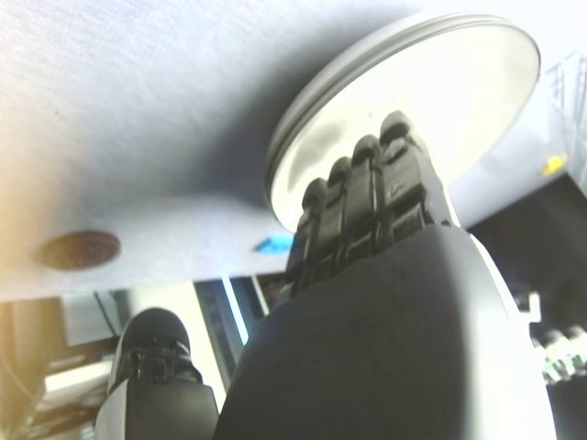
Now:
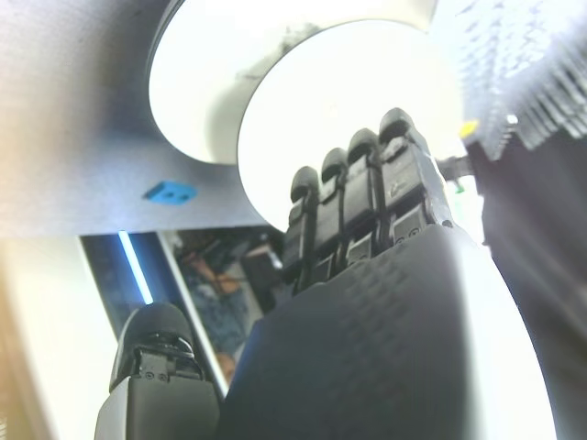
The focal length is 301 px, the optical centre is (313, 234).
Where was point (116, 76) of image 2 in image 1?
[252, 170]
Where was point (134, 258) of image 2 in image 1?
[230, 293]
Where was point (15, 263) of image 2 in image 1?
[140, 297]
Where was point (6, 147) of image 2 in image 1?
[170, 223]
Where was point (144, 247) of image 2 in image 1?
[238, 283]
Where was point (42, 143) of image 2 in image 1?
[193, 218]
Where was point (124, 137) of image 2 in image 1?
[248, 209]
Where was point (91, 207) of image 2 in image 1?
[214, 259]
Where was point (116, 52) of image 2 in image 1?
[255, 155]
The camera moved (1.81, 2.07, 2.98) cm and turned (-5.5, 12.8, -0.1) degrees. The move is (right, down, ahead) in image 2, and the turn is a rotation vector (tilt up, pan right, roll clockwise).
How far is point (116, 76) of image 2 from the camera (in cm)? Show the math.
In image 1: (252, 170)
Lens distortion: small
With the camera's turn undone = (252, 170) rotated by (5.5, -12.8, 0.1) degrees = (175, 133)
Shift in x = 175 - 116 = 59 px
Pixels from centre = 175 - 313 = -138 px
Depth = (focal length * move right - pixels from centre * move ahead) / shift = (301 * 1.81 - (-138) * 2.98) / 59 = (544.81 - (-411.24)) / 59 = 956.05 / 59 = 16.2 cm
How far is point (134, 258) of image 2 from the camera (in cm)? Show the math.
In image 1: (230, 293)
Lens distortion: small
With the camera's turn undone = (230, 293) rotated by (5.5, -12.8, 0.1) degrees = (153, 267)
Shift in x = 153 - 134 = 19 px
Pixels from centre = 153 - 313 = -160 px
Depth = (focal length * move right - pixels from centre * move ahead) / shift = (301 * 1.81 - (-160) * 2.98) / 19 = (544.81 - (-476.8)) / 19 = 1021.61 / 19 = 53.8 cm
